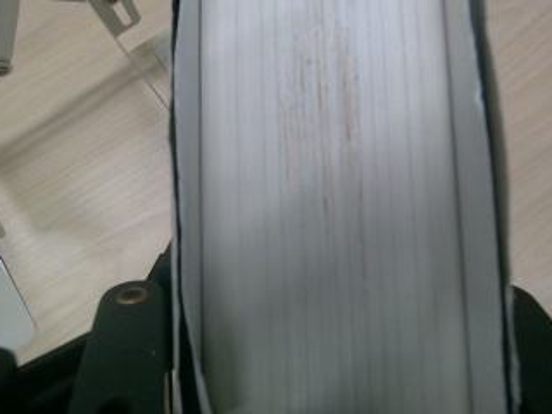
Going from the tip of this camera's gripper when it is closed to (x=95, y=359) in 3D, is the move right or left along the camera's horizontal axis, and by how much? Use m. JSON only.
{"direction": "left", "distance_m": 0.033}

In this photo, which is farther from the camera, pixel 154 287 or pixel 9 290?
pixel 9 290

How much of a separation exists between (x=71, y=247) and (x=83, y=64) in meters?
0.14

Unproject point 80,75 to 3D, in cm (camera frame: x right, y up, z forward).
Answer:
(-15.0, 10.1, 27.8)

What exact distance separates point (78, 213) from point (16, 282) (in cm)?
6.7

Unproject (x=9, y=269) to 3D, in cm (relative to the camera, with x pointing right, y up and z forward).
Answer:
(-19.6, -4.6, 26.5)

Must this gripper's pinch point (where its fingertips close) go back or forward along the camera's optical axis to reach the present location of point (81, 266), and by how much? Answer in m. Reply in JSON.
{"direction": "forward", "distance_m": 0.156}

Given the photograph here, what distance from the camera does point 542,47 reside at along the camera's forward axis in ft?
1.03

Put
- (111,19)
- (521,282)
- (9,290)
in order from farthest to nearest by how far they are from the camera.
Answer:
(521,282) → (9,290) → (111,19)

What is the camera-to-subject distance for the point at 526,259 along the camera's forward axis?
301 mm

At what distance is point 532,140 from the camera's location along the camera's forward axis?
0.31 metres

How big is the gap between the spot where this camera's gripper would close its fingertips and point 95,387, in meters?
0.07

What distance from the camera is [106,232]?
273mm

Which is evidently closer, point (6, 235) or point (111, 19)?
point (111, 19)

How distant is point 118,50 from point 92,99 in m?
0.04

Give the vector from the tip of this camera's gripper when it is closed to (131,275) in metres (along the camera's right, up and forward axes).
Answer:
(-0.111, -0.043, 0.159)

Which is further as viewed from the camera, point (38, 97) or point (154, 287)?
point (38, 97)

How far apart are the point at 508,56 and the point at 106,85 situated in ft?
1.05

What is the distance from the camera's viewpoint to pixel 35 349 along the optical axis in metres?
0.26

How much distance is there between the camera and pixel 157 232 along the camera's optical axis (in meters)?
0.28

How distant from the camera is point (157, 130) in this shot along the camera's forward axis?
0.28 meters

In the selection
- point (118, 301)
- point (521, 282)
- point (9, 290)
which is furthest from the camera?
point (521, 282)

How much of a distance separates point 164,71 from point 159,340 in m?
0.26

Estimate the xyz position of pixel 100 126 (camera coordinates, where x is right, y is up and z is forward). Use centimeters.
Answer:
(-13.3, 6.1, 27.7)

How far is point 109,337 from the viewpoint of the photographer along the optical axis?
62 millimetres

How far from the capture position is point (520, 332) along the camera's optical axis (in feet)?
0.22

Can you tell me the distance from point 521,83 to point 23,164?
1.297 feet
